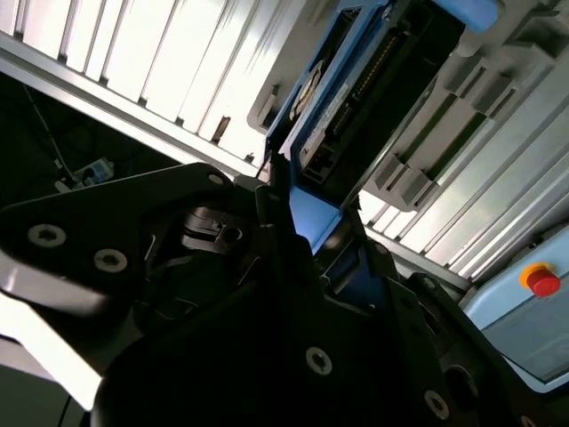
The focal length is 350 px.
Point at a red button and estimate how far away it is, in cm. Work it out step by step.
Location: (544, 284)
Opposite edges: (533, 292), (552, 274)
Size in pixels = sqrt((552 - 533)^2 + (292 - 274)^2) = 26 px
Physical size: about 2.8 cm
Distance = focal length * physical size / size in pixels = 350 * 2.8 / 26 = 37.7 cm
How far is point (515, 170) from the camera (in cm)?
37.4
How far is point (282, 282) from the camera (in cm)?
7.9
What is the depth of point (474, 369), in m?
0.094
